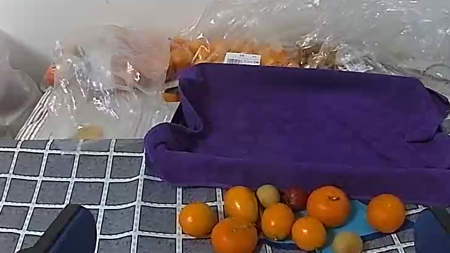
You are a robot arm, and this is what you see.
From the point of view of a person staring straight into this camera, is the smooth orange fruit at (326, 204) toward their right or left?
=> left
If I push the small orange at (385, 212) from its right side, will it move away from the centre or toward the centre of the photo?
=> toward the centre
